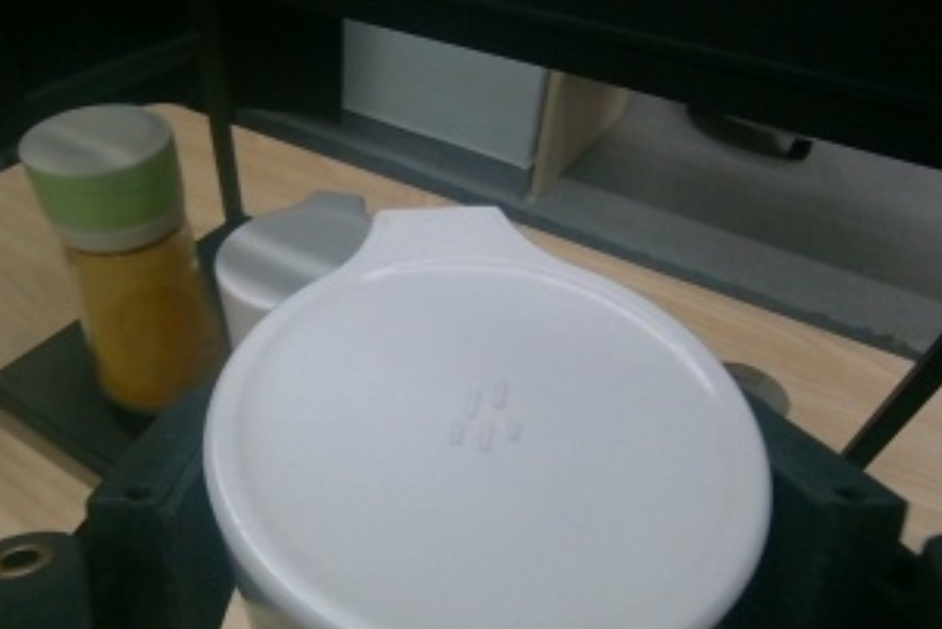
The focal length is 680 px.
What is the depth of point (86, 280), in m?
0.28
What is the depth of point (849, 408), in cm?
39.1
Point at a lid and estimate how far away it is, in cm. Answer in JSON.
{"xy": [486, 455], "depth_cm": 7.4}
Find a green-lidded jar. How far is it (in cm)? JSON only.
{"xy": [101, 161], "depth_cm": 25.3}
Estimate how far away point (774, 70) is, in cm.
24.0
